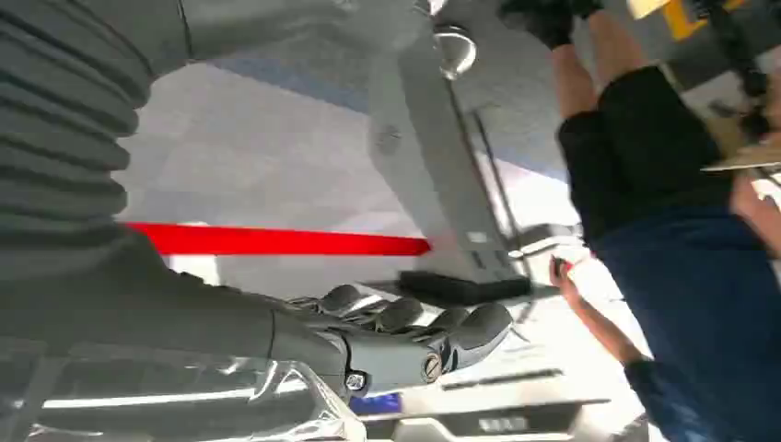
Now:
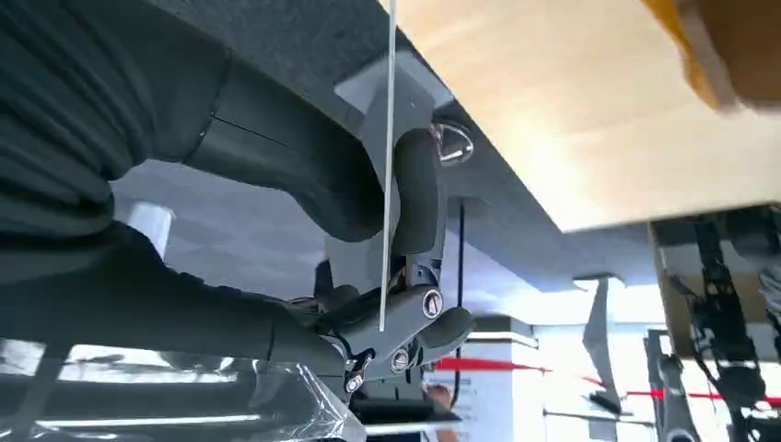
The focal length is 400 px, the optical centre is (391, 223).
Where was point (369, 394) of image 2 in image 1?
[477, 281]
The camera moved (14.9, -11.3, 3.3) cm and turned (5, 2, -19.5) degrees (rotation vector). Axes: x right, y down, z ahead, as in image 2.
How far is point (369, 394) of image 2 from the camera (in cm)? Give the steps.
In image 1: (477, 281)
Lens distortion: small
Corrected for the turn = (477, 281) rotated by (-5, -2, 19.5) degrees = (434, 340)
Disparity in x = 434 - 369 = 65 px
Pixels from centre = 434 - 391 = 43 px
Depth = (focal length × move right - pixels from centre × move ahead) / disparity = (400 × 14.9 - 43 × 3.3) / 65 = (5960 - 141.9) / 65 = 5818.1 / 65 = 89.5 cm
